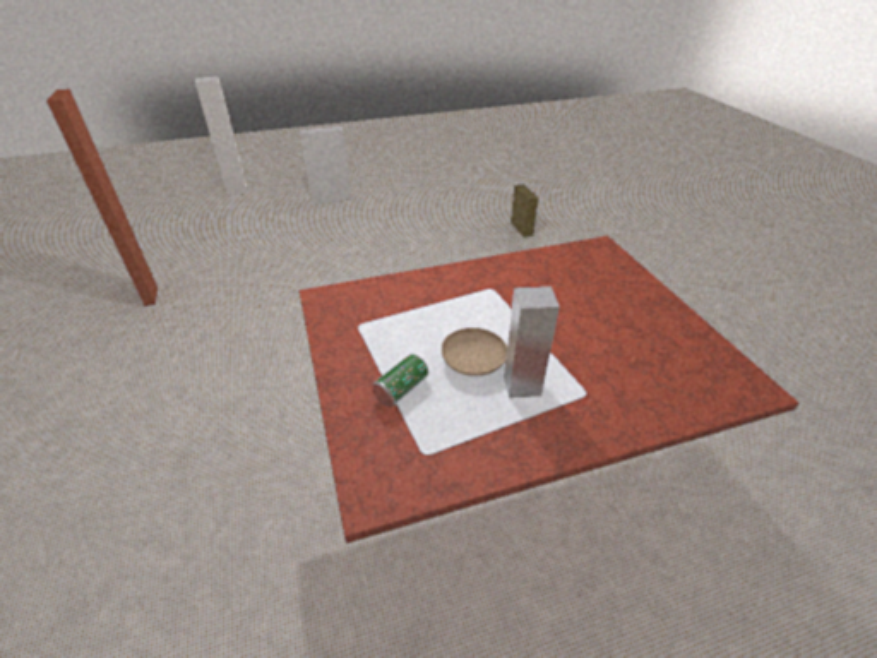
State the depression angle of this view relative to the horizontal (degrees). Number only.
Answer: 40
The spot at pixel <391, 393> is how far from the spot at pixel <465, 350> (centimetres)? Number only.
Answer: 25.2
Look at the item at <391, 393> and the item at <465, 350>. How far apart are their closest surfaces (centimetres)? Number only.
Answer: 4.4
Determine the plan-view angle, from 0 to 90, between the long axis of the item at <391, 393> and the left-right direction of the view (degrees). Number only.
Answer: 50
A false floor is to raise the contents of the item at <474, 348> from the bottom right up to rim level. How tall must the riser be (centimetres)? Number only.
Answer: 3.9
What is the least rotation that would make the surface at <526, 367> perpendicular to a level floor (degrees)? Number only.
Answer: 0
